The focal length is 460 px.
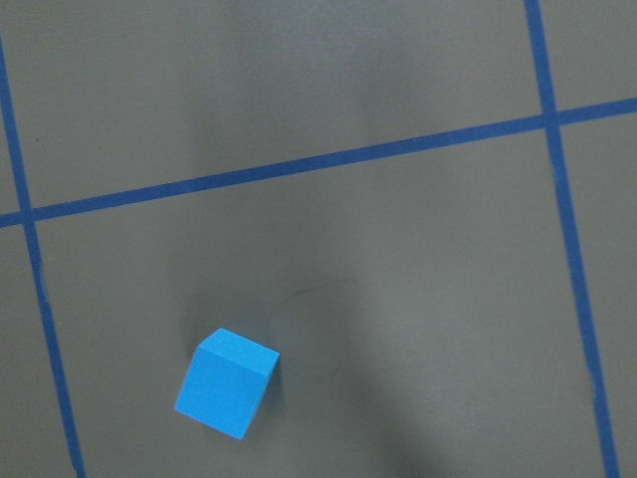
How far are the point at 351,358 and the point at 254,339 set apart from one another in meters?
0.076

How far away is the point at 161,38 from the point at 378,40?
16.4 centimetres

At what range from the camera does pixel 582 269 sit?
33.3cm

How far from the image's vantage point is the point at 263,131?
346mm

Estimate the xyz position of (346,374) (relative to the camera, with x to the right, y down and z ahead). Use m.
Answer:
(0.021, 0.105, 0.351)

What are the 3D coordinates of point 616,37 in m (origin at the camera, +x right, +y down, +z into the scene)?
(0.211, -0.142, 0.323)

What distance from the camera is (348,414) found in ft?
1.154

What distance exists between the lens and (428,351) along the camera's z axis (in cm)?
34.5

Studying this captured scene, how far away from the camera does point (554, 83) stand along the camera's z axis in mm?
328

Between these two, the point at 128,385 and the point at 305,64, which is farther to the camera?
the point at 128,385

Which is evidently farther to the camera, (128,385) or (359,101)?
(128,385)

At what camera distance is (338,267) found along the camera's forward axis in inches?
13.66

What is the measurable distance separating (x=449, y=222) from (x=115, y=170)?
258 millimetres

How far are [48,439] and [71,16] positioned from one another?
0.337 meters

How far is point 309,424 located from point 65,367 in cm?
20.1

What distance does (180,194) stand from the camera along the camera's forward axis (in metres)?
0.354

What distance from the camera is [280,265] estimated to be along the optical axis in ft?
1.150

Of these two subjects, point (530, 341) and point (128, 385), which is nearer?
point (530, 341)

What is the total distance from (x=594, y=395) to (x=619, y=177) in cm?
16.0

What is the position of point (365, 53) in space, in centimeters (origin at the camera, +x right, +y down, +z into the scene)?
(3.5, -13.5, 33.7)

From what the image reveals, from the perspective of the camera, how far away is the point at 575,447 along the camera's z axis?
1.114 feet
